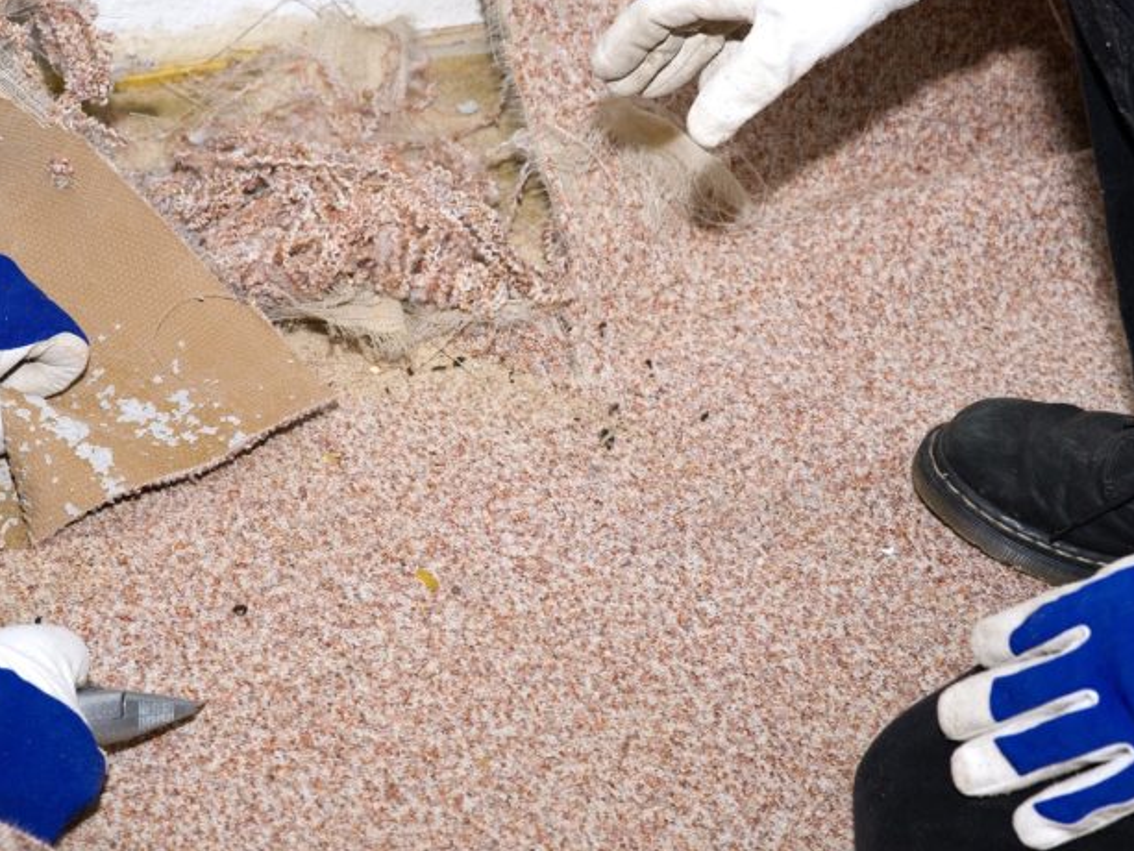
Question: How wide is the cutting tool @ [132, 713] from the gripper's point of view (centimeters)?
Answer: 3 cm

Question: In this picture, how far from the camera is the cutting tool @ [132, 713] (centimeters)?
Answer: 118 cm

Question: What's the depth to the black shoe @ [1049, 487] (centimeters)?
Answer: 127 cm

